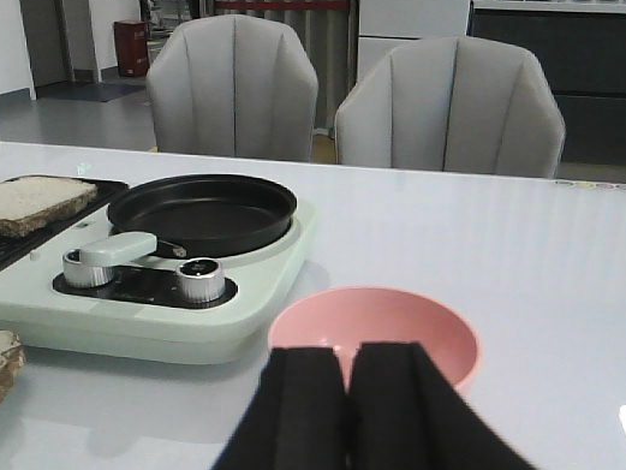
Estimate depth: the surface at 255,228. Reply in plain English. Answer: The surface at 255,228 appears at a camera distance of 536 millimeters.
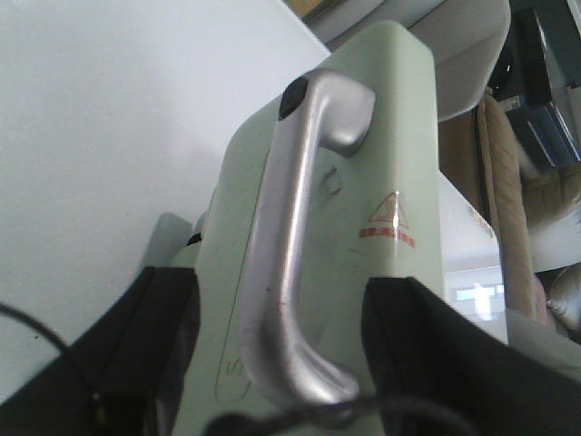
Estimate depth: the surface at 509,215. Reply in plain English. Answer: The surface at 509,215 appears at a camera distance of 1547 millimeters.
